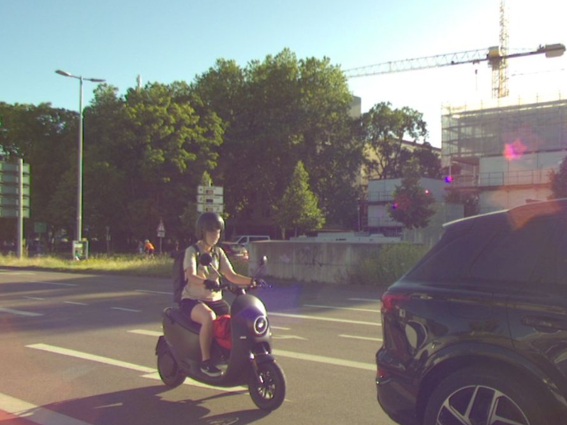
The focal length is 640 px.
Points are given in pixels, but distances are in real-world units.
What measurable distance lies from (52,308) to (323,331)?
6874 mm

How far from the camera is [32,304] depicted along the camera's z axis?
14682mm

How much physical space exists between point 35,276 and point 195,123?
139 feet

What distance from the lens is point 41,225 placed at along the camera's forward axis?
67.8 m

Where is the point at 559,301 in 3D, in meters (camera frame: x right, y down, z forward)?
(1.32, 0.41, 2.94)

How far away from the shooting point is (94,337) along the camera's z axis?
385 inches

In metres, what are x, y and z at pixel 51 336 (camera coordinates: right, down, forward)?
(-3.48, 1.82, 9.82)

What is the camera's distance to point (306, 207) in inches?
1604

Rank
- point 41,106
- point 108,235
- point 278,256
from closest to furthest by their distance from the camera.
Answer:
point 278,256 → point 108,235 → point 41,106

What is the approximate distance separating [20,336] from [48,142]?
245 feet

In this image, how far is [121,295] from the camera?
16.3 m

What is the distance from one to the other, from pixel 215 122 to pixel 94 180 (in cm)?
1515

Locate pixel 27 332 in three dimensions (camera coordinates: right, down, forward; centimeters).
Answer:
(-400, 184, 1024)

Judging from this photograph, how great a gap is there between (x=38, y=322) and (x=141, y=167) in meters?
50.3

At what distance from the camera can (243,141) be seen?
7855 cm

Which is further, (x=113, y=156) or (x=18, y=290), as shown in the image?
(x=113, y=156)

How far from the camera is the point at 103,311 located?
12955mm

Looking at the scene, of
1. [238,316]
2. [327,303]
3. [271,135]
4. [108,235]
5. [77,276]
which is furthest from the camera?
[271,135]

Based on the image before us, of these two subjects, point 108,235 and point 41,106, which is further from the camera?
point 41,106

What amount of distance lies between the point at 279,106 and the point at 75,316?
6895 cm

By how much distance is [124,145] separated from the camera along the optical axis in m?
62.1

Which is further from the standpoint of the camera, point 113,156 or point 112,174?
point 113,156

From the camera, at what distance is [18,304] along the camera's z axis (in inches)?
578
